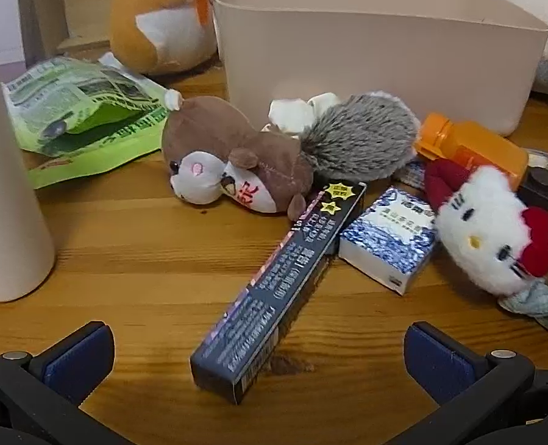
Prompt: is there a small blue-white box here
Yes or no?
Response: yes

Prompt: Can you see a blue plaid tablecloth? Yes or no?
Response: no

Prompt: For this image, determine the depth of the green packet at x=78, y=118. In cm, please. (Use 'can't see it' if it's out of view.)
Response: roughly 34.3 centimetres

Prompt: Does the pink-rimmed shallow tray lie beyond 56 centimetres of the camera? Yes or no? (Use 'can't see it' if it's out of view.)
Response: can't see it

